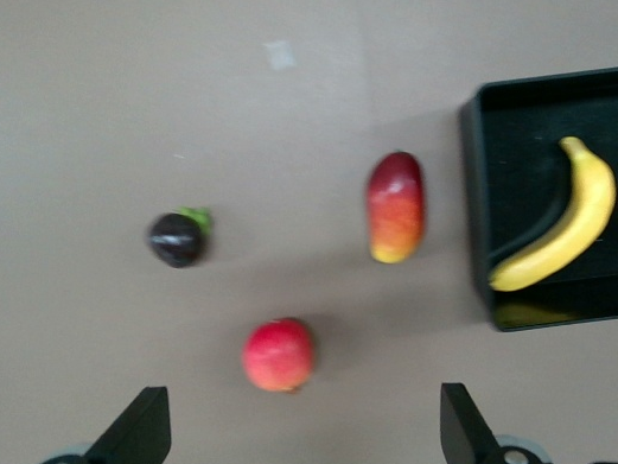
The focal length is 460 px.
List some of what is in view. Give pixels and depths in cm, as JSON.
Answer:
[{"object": "dark mangosteen", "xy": [176, 239], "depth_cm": 49.5}, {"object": "red-yellow mango", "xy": [396, 207], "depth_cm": 47.4}, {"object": "curved yellow banana", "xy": [565, 222], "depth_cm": 50.2}, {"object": "pomegranate", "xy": [279, 355], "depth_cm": 49.9}]

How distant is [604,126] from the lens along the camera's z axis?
494 millimetres

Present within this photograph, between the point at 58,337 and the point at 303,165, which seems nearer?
the point at 303,165

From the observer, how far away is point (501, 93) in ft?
1.44

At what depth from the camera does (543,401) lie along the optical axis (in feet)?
1.84

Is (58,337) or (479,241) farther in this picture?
(58,337)

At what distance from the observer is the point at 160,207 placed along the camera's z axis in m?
0.55

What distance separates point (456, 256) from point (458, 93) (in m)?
0.19

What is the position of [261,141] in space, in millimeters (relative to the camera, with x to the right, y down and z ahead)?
(-53, -102, 523)

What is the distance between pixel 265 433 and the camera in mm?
595

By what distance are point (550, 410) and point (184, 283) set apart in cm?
48.3

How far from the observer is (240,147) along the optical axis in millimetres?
526

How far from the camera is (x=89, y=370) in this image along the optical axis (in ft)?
1.95

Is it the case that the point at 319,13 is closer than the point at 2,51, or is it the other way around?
the point at 319,13

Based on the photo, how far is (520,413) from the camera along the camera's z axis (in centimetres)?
56.7

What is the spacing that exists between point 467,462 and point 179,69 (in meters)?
0.50

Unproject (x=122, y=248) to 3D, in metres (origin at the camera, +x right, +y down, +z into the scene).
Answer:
(-0.221, 0.019, 0.560)

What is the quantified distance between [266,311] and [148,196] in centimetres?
19.3
